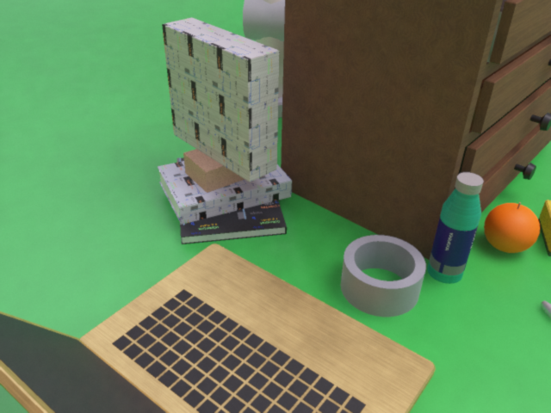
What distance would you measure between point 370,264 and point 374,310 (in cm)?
8.6

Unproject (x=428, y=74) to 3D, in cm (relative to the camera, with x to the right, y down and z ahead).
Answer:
(17.9, -15.5, 61.1)

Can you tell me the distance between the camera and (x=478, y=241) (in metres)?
0.767

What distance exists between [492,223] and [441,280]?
116 millimetres

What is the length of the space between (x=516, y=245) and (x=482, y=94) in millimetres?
230

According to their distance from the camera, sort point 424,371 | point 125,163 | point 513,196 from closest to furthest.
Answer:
point 424,371, point 513,196, point 125,163

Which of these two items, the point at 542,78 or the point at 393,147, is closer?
the point at 393,147

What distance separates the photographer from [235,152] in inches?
28.85

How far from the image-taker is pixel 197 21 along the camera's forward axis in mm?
759

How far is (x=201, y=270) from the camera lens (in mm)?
689

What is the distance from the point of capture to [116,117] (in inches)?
42.56

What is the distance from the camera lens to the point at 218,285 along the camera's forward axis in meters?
0.667

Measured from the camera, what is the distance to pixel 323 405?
52.7 centimetres

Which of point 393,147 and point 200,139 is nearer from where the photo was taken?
point 393,147

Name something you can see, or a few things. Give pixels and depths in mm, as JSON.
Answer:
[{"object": "box", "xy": [224, 95], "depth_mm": 699}, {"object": "laptop", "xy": [213, 352], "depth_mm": 579}]

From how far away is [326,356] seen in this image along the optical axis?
578 millimetres

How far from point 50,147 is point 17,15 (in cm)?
93.6

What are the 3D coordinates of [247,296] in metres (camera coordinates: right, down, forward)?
(-0.035, 0.112, 0.652)
